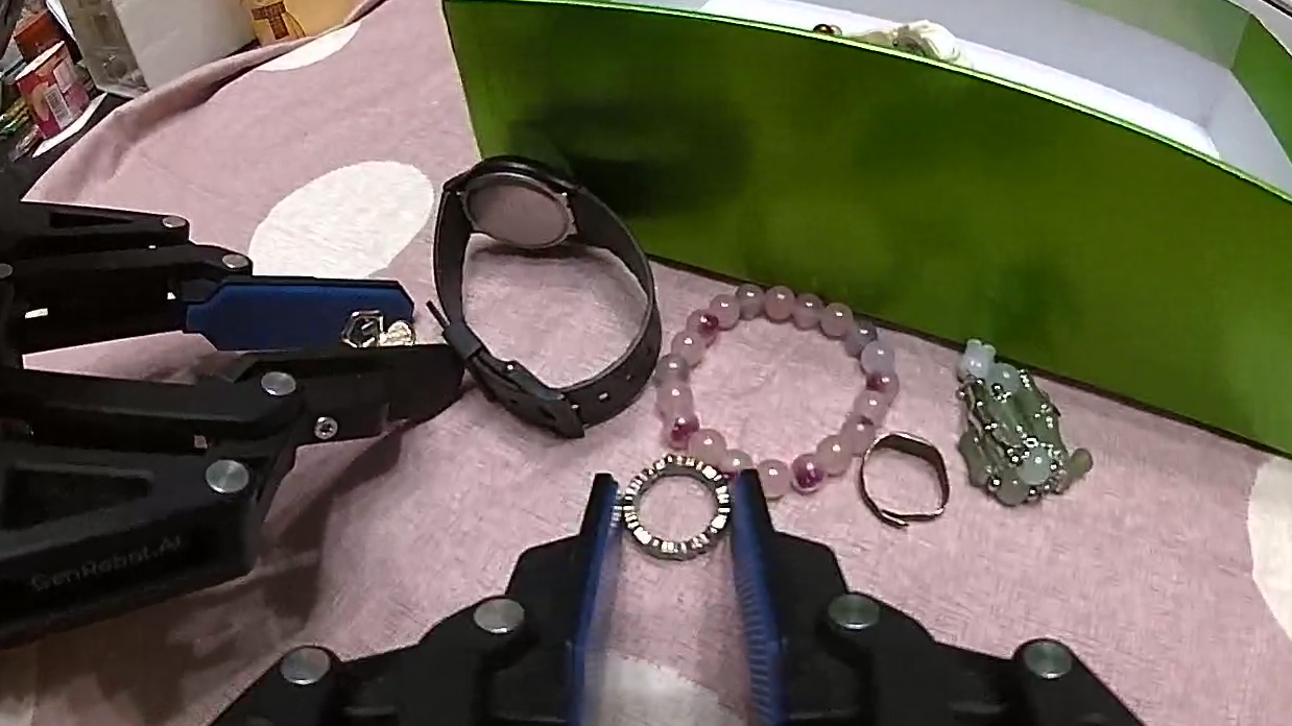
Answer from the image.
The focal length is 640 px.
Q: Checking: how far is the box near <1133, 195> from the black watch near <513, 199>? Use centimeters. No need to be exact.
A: 15 cm
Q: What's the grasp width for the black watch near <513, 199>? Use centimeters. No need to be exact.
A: 5 cm
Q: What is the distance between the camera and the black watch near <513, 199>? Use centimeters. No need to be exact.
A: 16 cm
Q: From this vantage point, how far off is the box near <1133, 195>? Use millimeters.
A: 102 mm
